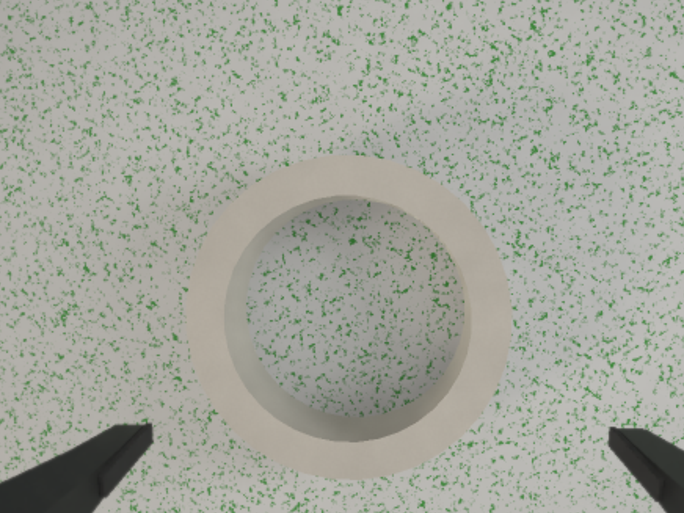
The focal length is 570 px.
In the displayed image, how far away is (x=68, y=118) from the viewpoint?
8.19 inches

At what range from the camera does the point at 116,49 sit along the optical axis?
205 millimetres

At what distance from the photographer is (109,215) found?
8.19 inches

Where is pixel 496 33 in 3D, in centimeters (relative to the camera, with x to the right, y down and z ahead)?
(5.1, -7.3, 18.9)

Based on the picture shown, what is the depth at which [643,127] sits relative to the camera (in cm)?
18.4

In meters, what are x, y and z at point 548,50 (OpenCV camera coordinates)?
(0.068, -0.068, 0.187)

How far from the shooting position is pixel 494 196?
0.627 feet

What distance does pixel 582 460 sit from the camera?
0.628 ft

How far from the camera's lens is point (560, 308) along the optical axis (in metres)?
0.190

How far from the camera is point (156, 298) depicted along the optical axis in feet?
0.680

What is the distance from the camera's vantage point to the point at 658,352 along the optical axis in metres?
0.187

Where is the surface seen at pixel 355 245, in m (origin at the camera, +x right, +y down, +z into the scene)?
(0.005, -0.004, 0.198)
